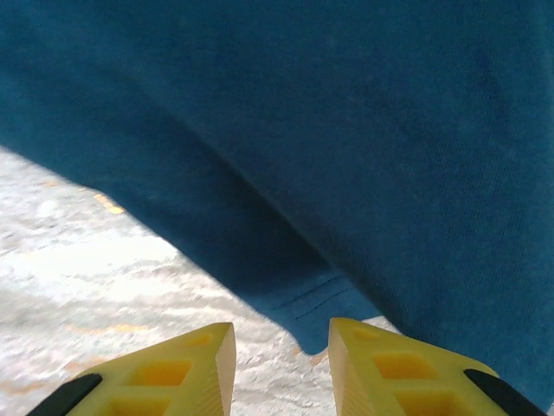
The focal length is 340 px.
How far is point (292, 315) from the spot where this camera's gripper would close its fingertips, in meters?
0.027

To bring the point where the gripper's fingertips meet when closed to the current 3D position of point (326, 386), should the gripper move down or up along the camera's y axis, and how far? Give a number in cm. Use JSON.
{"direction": "down", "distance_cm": 3.9}

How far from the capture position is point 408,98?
0.092 meters

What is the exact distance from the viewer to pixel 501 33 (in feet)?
0.279

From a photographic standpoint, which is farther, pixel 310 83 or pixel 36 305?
pixel 36 305

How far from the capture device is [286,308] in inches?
4.68

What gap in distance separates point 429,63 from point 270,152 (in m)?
0.048

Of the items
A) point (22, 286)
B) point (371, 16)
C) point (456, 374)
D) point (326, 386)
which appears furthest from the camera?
point (326, 386)

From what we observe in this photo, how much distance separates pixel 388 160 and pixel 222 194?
1.99 inches

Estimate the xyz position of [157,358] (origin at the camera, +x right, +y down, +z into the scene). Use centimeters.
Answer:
(-2.6, 3.2, 7.2)

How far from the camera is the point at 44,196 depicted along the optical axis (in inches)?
4.01

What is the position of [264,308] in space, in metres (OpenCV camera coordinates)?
(-0.005, 0.035, 0.119)

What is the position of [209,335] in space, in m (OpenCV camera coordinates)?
(-0.017, 0.031, 0.082)

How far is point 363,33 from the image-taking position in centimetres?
8.5

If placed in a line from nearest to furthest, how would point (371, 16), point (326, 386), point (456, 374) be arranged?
point (456, 374)
point (371, 16)
point (326, 386)

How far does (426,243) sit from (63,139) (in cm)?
11.2

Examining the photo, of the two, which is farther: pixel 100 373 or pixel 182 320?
pixel 182 320

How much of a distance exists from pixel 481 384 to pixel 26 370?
148 millimetres

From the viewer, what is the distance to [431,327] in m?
0.116

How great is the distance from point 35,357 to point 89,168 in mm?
79

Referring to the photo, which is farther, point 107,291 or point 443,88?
point 107,291

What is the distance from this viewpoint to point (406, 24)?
84mm

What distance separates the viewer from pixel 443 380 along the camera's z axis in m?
0.061

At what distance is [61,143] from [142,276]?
0.048 metres

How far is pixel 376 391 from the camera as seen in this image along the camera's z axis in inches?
2.29

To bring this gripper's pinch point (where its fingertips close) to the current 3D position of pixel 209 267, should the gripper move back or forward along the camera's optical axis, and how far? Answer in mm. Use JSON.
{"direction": "forward", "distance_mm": 20}

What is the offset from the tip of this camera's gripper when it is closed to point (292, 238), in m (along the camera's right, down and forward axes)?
(0.004, -0.025, 0.019)
